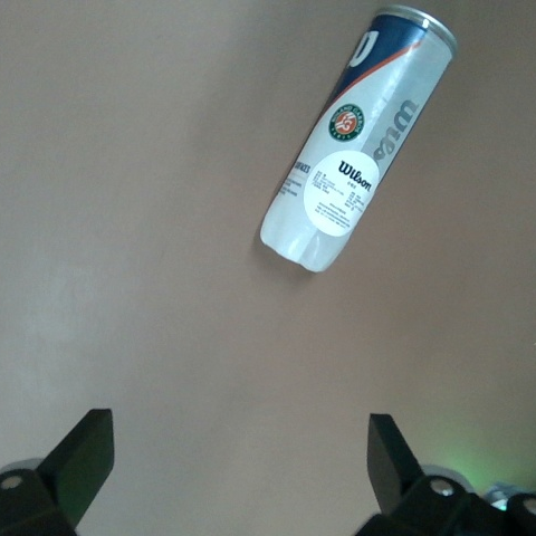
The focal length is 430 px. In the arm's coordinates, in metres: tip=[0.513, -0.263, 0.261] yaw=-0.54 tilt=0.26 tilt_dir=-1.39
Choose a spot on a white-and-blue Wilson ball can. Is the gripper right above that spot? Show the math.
White-and-blue Wilson ball can: at (354, 145)
Where the gripper would land: (209, 262)
Offset right in the image: about 0.116 m
Offset up in the image: about 0.106 m
Image right, in the arm's axes = (cos(yaw), sin(yaw)) = (cos(-0.54), sin(-0.54)) = (0.858, -0.514)
Image up, in the arm's axes = (-sin(yaw), cos(yaw)) = (0.514, 0.858)
Move = offset right * image right + offset up * image up = 0.116 * (0.858, -0.514) + 0.106 * (0.514, 0.858) = (0.154, 0.031) m
Goal = tip + move = (0.513, -0.263) + (0.154, 0.031) = (0.667, -0.232) m
Length of the move = sqrt(0.154^2 + 0.031^2) = 0.157 m
Lined up (within 0.02 m)? 0.157 >= 0.02, so no
